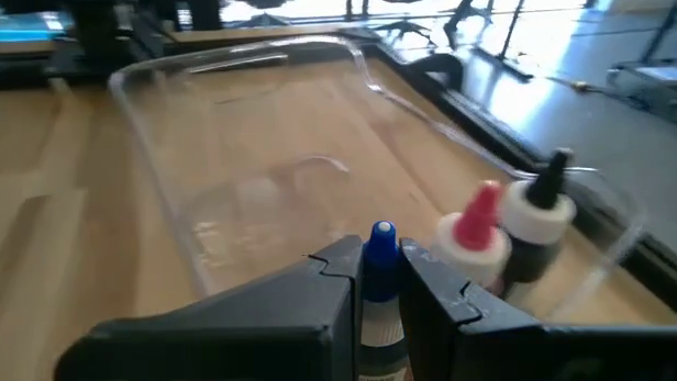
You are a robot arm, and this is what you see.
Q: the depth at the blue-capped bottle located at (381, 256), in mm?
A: 93 mm
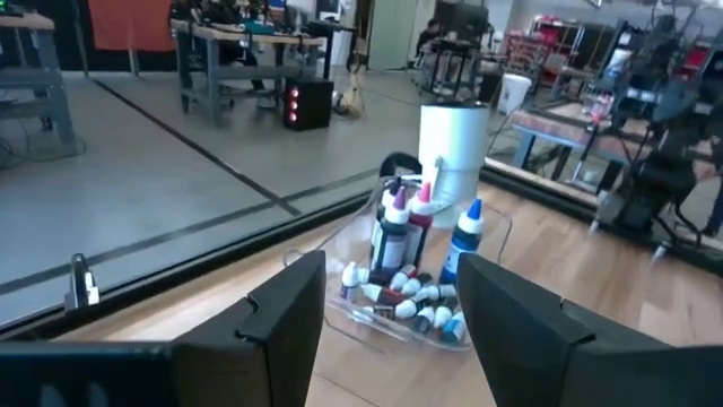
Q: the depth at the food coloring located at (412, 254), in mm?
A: 471 mm
